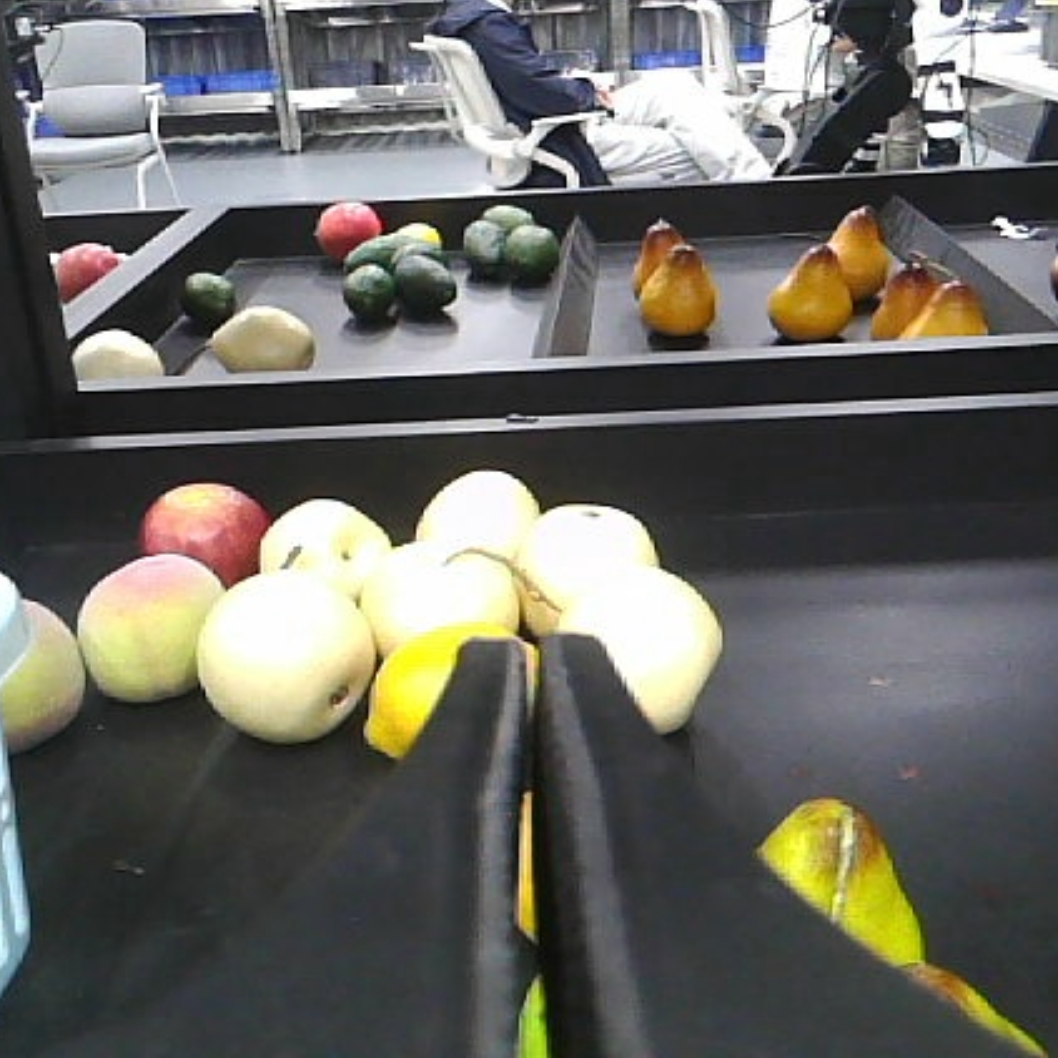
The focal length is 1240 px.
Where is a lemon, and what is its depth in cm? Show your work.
Pixel: (412, 680)
Edge pixels: (366, 737), (474, 621)
Size in the image = sqrt((474 - 366)^2 + (737 - 621)^2) = 158 px
Real size: about 7.3 cm
Depth = focal length * real size / size in the image = 1240 * 7.3 / 158 = 57.3 cm
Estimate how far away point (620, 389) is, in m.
0.915
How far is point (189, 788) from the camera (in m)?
0.590
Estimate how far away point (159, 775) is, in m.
0.599
